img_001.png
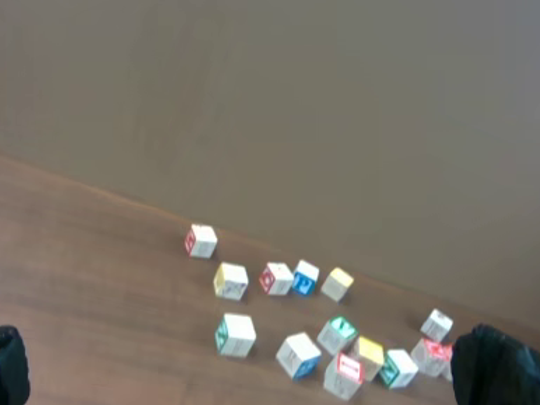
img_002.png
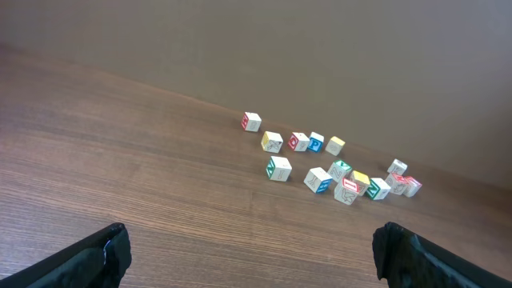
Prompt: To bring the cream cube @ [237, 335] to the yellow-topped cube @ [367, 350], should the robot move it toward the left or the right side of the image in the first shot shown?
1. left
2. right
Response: 2. right

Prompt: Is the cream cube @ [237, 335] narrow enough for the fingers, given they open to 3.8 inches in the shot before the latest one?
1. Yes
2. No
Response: 1. Yes

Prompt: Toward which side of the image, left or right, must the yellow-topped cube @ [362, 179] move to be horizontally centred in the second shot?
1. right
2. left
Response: 2. left

